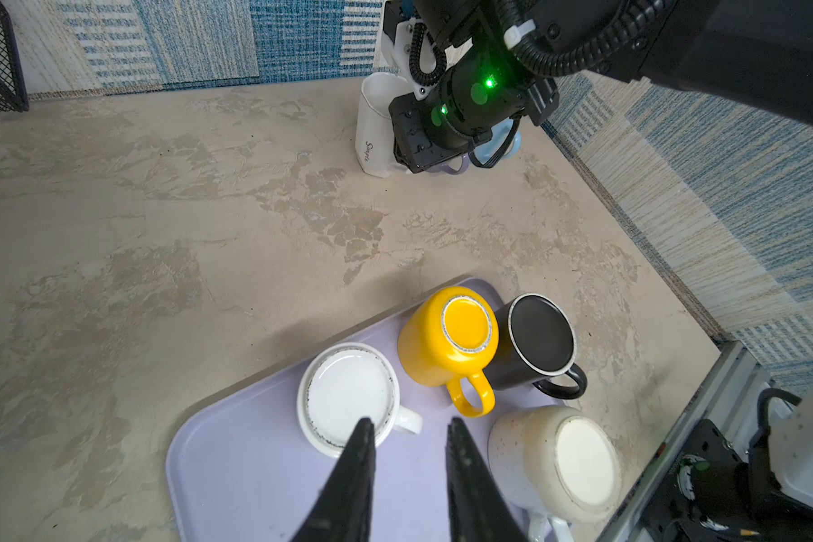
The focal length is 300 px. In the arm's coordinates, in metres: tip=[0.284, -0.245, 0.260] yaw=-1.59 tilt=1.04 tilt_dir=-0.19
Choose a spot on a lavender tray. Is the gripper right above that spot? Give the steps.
Lavender tray: pixel (246, 471)
Spot straight below the gripper: (339, 456)
Error right in the image ≈ -0.079 m
Error up in the image ≈ -0.011 m
Image right, in the arm's axes = (cos(yaw), sin(yaw)) = (cos(-1.59), sin(-1.59)) = (-0.019, -1.000)
Image up, in the arm's axes = (-sin(yaw), cos(yaw)) = (1.000, -0.019)
Move = error right · image right + error up · image up = -0.079 · (-0.019, -1.000) + (-0.011) · (1.000, -0.019) = (-0.009, 0.079) m
Goal = tip + move = (0.284, -0.245) + (-0.009, 0.079) = (0.275, -0.166) m
Length of the move = √((-0.009)² + 0.079²) = 0.080 m
Lined up (within 0.02 m)? 0.080 ≥ 0.02, so no
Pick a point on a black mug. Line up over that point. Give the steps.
Black mug: pixel (535, 354)
Spot straight below the gripper: (339, 456)
Error right in the image ≈ 0.168 m
Error up in the image ≈ 0.075 m
Image right, in the arm's axes = (cos(yaw), sin(yaw)) = (cos(-1.59), sin(-1.59)) = (-0.019, -1.000)
Image up, in the arm's axes = (-sin(yaw), cos(yaw)) = (1.000, -0.019)
Move = error right · image right + error up · image up = 0.168 · (-0.019, -1.000) + 0.075 · (1.000, -0.019) = (0.072, -0.169) m
Goal = tip + move = (0.284, -0.245) + (0.072, -0.169) = (0.356, -0.414) m
Length of the move = √(0.072² + (-0.169)²) = 0.184 m
Already lined up (within 0.02 m)? 0.184 ≥ 0.02, so no
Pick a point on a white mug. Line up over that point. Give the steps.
White mug: pixel (348, 386)
Spot straight below the gripper: (339, 456)
Error right in the image ≈ -0.006 m, ignoring height (the point only appears right of the landing spot because of the viewpoint)
Error up in the image ≈ 0.044 m
Image right, in the arm's axes = (cos(yaw), sin(yaw)) = (cos(-1.59), sin(-1.59)) = (-0.019, -1.000)
Image up, in the arm's axes = (-sin(yaw), cos(yaw)) = (1.000, -0.019)
Move = error right · image right + error up · image up = -0.006 · (-0.019, -1.000) + 0.044 · (1.000, -0.019) = (0.044, 0.005) m
Goal = tip + move = (0.284, -0.245) + (0.044, 0.005) = (0.328, -0.240) m
Length of the move = √(0.044² + 0.005²) = 0.044 m
Already lined up (within 0.02 m)? 0.044 ≥ 0.02, so no
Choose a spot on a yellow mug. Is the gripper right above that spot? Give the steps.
Yellow mug: pixel (447, 337)
Spot straight below the gripper: (339, 456)
Error right in the image ≈ 0.075 m
Error up in the image ≈ 0.082 m
Image right, in the arm's axes = (cos(yaw), sin(yaw)) = (cos(-1.59), sin(-1.59)) = (-0.019, -1.000)
Image up, in the arm's axes = (-sin(yaw), cos(yaw)) = (1.000, -0.019)
Move = error right · image right + error up · image up = 0.075 · (-0.019, -1.000) + 0.082 · (1.000, -0.019) = (0.081, -0.077) m
Goal = tip + move = (0.284, -0.245) + (0.081, -0.077) = (0.365, -0.322) m
Length of the move = √(0.081² + (-0.077)²) = 0.112 m
Lined up (within 0.02 m)? 0.112 ≥ 0.02, so no
